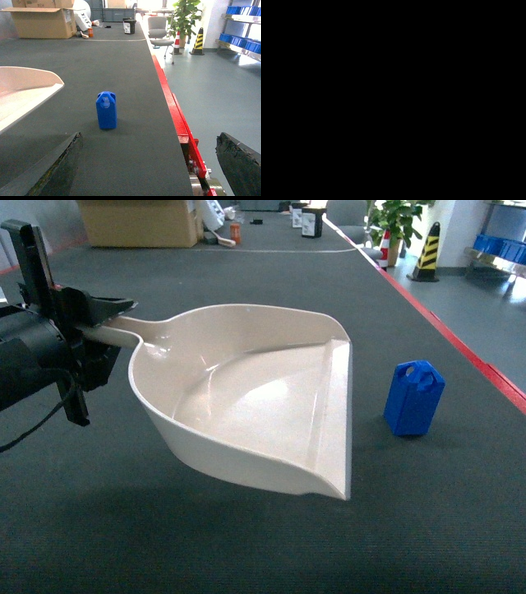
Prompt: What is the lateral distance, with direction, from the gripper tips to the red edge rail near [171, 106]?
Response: 107mm right, approximately.

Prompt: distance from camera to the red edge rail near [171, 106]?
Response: 529mm.

